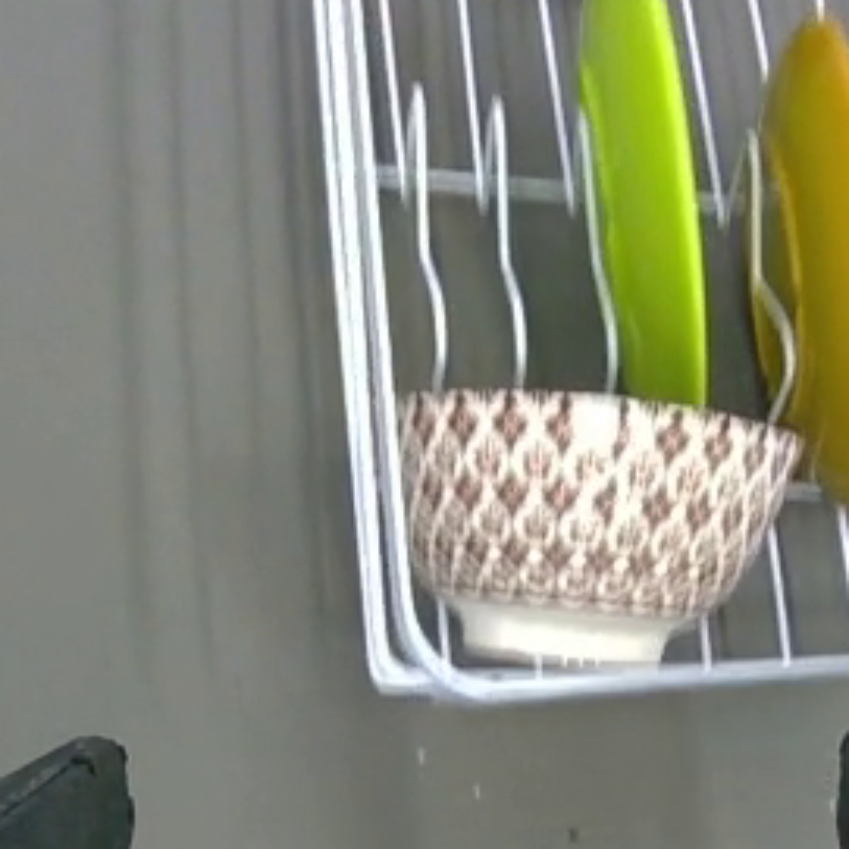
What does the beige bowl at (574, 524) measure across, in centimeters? 8.9 cm.
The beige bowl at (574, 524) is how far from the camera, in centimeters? 28.3 cm.
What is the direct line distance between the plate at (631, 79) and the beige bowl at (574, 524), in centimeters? 12.3 cm.
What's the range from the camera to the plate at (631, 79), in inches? 12.4 in.
